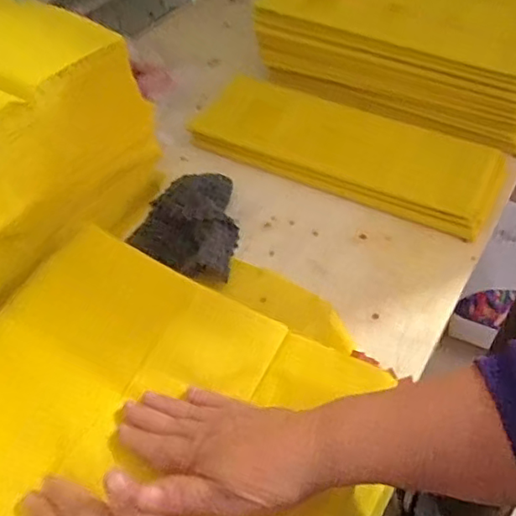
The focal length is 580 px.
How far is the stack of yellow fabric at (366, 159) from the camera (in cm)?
69.6
